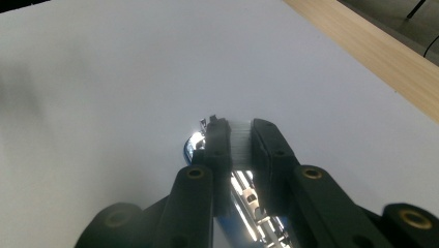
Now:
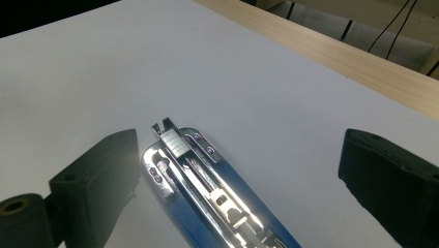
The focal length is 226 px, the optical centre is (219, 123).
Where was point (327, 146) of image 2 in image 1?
[355, 161]
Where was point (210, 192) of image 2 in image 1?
[243, 190]
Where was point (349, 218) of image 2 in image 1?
hidden
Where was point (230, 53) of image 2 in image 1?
[279, 44]
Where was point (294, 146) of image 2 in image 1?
[323, 155]
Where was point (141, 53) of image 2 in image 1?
[192, 31]
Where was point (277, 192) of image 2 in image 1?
hidden
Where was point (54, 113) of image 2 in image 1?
[113, 83]
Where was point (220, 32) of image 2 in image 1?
[272, 17]
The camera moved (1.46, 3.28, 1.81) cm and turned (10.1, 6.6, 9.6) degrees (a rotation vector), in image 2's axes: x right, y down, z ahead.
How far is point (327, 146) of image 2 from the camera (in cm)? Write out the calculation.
Match in image 1: (355, 161)
Lens distortion: small
Without the rotation = (355, 161) rotated by (-10.1, -6.6, -9.6) degrees = (333, 179)
Disparity in y = 179 - 146 = 33 px
Pixels from centre = 179 - 123 = 56 px
Depth = (focal length * move down - pixels from centre * move ahead) / disparity = (226 * 3.28 - 56 * 1.81) / 33 = (741.28 - 101.36) / 33 = 639.92 / 33 = 19.4 cm
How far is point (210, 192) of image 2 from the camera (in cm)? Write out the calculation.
Match in image 1: (243, 190)
Lens distortion: small
Without the rotation = (243, 190) rotated by (-10.1, -6.6, -9.6) degrees = (233, 232)
Disparity in y = 232 - 192 = 40 px
Pixels from centre = 232 - 123 = 109 px
Depth = (focal length * move down - pixels from centre * move ahead) / disparity = (226 * 3.28 - 109 * 1.81) / 40 = (741.28 - 197.29) / 40 = 543.99 / 40 = 13.6 cm
